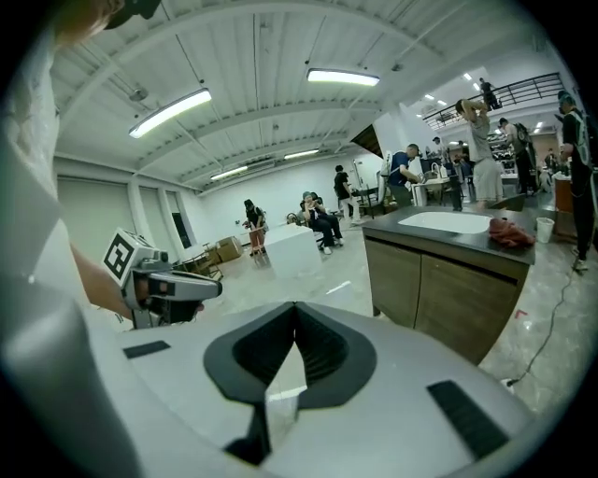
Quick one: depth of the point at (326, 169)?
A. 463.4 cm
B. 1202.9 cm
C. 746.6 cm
A. 463.4 cm
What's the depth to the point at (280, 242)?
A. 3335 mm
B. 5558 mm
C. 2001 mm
C. 2001 mm
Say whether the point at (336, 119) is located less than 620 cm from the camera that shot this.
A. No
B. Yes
B. Yes
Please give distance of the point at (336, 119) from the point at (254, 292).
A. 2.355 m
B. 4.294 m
B. 4.294 m
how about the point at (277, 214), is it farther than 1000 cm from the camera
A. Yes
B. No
B. No
